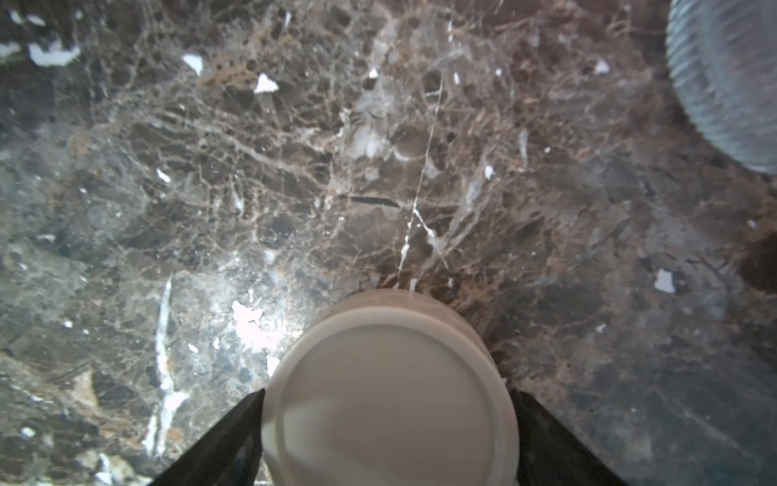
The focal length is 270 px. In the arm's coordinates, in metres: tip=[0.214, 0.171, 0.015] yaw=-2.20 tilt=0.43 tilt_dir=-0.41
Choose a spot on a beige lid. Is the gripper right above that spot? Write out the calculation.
Beige lid: at (389, 406)
Where the gripper would land: (386, 405)
Offset right in the picture ~ 0.002 m
Offset up in the picture ~ 0.010 m
Picture right, in the arm's axes = (cos(yaw), sin(yaw)) = (cos(-2.20), sin(-2.20)) = (-0.589, -0.808)
Picture up, in the arm's axes = (-sin(yaw), cos(yaw)) = (0.808, -0.589)
Move = offset right * picture right + offset up * picture up = 0.002 * (-0.589, -0.808) + 0.010 * (0.808, -0.589) = (0.007, -0.008) m
New position = tip + move = (0.214, 0.171) + (0.007, -0.008) = (0.221, 0.163) m
Length of the move = sqrt(0.007**2 + (-0.008)**2) = 0.011 m
Lined up (within 0.02 m)? 0.011 < 0.02, so yes
